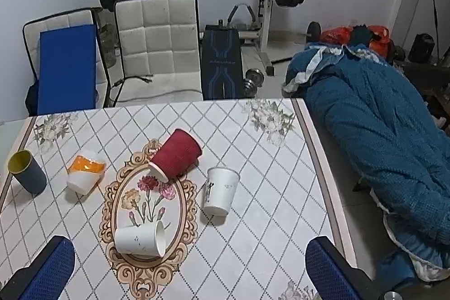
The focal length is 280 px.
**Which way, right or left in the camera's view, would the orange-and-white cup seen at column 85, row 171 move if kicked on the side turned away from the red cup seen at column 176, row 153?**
right

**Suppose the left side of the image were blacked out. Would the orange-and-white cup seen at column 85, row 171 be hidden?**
yes

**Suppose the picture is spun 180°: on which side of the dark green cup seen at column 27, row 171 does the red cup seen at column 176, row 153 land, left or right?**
left

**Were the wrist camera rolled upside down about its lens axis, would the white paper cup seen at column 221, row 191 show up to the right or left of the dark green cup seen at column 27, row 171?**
left

